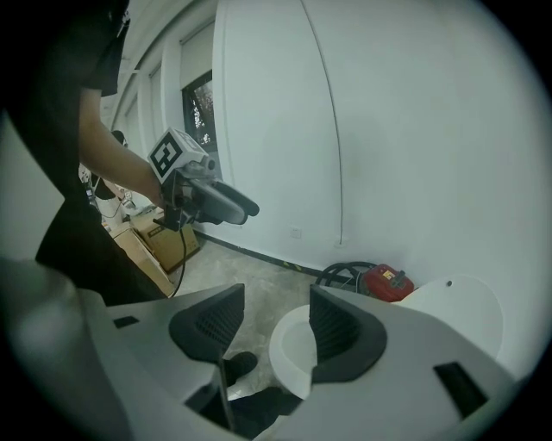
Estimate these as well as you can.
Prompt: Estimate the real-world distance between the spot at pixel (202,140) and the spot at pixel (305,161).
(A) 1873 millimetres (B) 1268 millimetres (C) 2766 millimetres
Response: B

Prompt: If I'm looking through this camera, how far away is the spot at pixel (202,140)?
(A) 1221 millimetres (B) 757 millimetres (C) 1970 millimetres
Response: A

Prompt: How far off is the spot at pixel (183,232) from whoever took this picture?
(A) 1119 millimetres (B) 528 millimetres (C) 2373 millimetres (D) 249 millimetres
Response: A

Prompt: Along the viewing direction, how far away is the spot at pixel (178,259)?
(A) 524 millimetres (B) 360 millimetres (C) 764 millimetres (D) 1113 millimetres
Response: D

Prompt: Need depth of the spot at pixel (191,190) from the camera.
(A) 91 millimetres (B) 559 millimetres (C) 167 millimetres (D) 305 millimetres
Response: C

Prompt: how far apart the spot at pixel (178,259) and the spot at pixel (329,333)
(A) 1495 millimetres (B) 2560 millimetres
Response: A

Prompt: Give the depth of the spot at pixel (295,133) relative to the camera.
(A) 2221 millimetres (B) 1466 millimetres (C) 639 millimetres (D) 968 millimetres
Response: C

